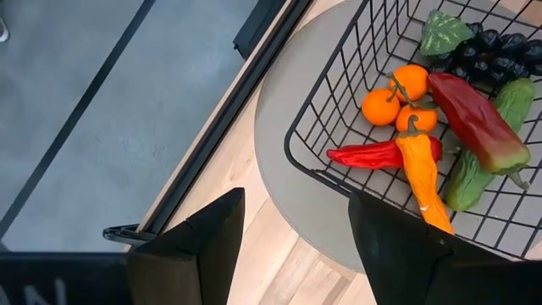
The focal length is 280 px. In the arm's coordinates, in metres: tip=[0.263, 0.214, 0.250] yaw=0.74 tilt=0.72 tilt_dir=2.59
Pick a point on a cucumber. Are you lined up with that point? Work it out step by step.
Cucumber: at (469, 181)
Spot straight below the gripper: (330, 234)
Error right in the image ≈ 0.152 m
Error up in the image ≈ 0.051 m
Image right, in the arm's axes = (cos(yaw), sin(yaw)) = (cos(0.74), sin(0.74)) = (0.738, 0.674)
Image up, in the arm's axes = (-sin(yaw), cos(yaw)) = (-0.674, 0.738)
Move = error right * image right + error up * image up = 0.152 * (0.738, 0.674) + 0.051 * (-0.674, 0.738) = (0.078, 0.140) m
Goal = tip + move = (0.263, 0.214) + (0.078, 0.140) = (0.341, 0.354) m
Length of the move = sqrt(0.078^2 + 0.140^2) = 0.160 m
Lined up (within 0.02 m)? 0.160 >= 0.02, so no
